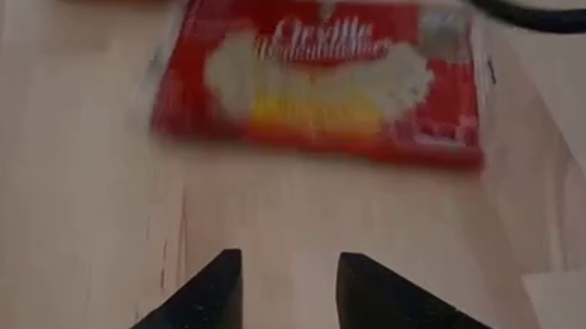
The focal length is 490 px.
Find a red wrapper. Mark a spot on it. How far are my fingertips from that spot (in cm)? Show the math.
Where the fingertips would meet: at (298, 276), depth ~ 11.0 cm
Red wrapper: at (314, 74), depth ~ 25.4 cm
Ahead = object depth - fingertip depth = 25.4 - 11.0 = 14.4 cm
Right of the fingertips ~ 2.2 cm
Down from the fingertips ~ -8.0 cm
Total distance = sqrt(ahead**2 + right**2 + down**2) = sqrt(14.4**2 + 2.2**2 + (-8.0)**2) = 16.6 cm
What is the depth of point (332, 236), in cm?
21.6
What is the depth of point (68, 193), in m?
0.236
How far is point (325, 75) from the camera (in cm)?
25.4
